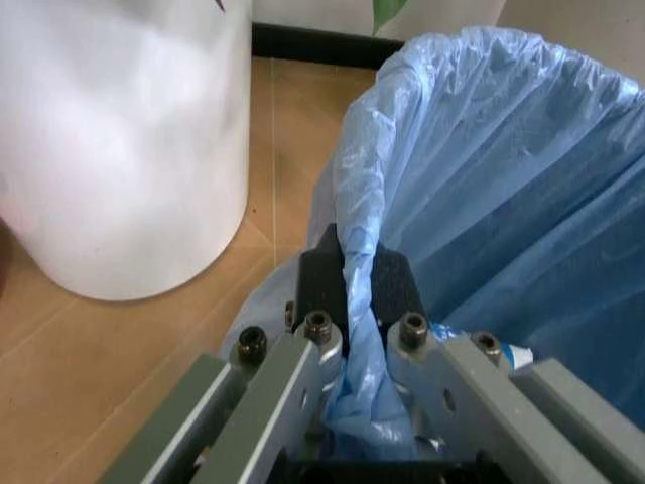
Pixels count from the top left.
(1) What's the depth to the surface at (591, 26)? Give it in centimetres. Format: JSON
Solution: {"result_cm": 39.3}
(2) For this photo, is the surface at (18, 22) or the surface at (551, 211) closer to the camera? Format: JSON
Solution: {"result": "surface at (551, 211)"}
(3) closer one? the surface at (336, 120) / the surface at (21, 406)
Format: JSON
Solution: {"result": "surface at (21, 406)"}
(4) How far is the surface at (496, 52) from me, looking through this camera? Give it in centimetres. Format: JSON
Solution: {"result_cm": 15.2}
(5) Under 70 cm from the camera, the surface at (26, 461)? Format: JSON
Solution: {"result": true}
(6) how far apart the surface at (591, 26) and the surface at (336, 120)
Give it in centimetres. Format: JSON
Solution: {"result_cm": 45.1}
